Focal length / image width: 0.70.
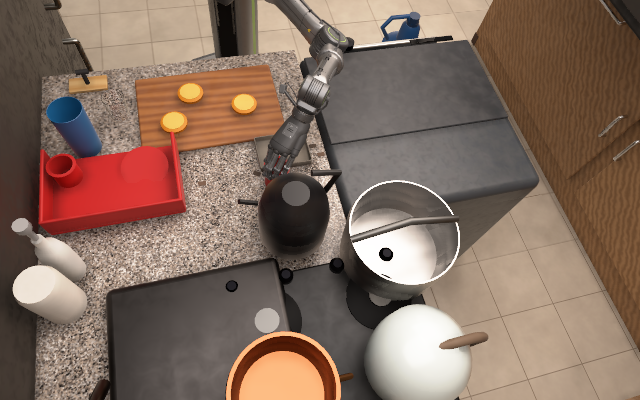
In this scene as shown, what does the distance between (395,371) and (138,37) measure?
2.741 m

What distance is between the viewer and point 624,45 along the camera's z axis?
206.1cm

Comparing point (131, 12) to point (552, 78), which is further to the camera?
point (131, 12)

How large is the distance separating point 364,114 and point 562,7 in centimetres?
145.6

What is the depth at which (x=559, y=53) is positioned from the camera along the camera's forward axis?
8.008 feet

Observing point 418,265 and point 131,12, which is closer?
point 418,265

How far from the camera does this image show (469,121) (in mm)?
1755

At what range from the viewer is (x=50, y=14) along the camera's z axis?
73.19 inches

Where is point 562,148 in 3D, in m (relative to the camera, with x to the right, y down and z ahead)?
(1.370, -0.291, 2.539)

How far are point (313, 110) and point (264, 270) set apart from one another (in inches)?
19.22

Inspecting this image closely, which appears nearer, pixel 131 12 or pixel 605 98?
pixel 605 98

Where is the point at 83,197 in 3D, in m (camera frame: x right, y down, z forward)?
(-0.740, -0.008, 1.408)

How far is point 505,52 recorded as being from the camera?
287.0 cm

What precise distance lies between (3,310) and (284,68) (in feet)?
3.970

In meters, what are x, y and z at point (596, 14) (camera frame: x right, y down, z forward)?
(1.338, -0.897, 2.175)

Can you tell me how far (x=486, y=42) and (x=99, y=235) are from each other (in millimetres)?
2751

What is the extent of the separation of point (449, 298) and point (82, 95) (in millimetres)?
1900

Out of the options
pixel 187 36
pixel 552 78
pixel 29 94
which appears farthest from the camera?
pixel 187 36

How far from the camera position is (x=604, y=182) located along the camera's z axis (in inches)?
90.58

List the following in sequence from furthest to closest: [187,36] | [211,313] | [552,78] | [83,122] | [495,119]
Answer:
[187,36]
[552,78]
[495,119]
[83,122]
[211,313]

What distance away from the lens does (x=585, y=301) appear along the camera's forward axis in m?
2.400

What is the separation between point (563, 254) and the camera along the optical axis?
2.516m

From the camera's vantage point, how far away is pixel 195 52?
291.9 centimetres
